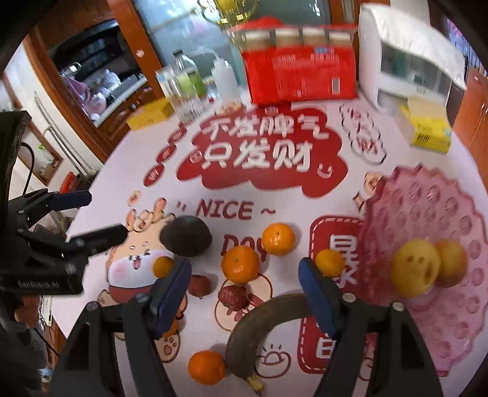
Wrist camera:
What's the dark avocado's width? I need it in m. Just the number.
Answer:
0.062
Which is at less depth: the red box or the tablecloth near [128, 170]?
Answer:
red box
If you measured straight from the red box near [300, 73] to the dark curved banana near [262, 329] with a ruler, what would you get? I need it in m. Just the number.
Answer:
0.478
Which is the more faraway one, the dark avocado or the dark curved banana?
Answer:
dark avocado
